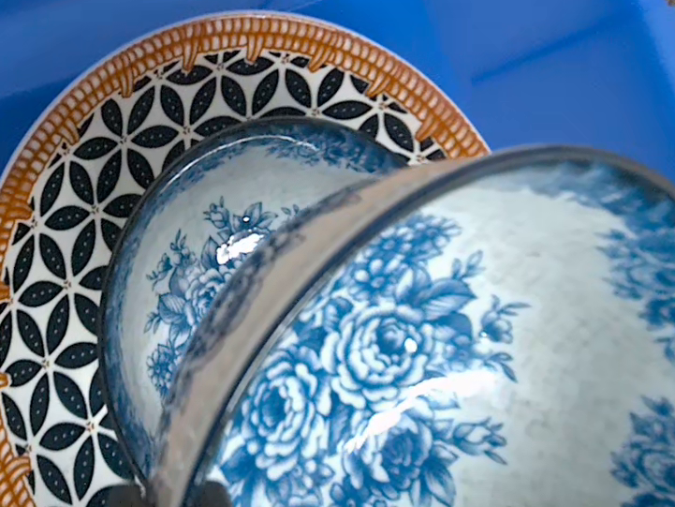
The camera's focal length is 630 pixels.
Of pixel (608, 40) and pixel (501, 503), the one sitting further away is pixel (608, 40).
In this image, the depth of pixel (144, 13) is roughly 202 millimetres.
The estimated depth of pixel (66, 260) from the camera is 204 millimetres.
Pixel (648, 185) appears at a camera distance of 119 millimetres.
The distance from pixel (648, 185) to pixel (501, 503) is 77 millimetres.
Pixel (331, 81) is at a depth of 239 millimetres.
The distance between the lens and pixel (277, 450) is 144 millimetres.
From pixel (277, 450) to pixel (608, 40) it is 198 millimetres.
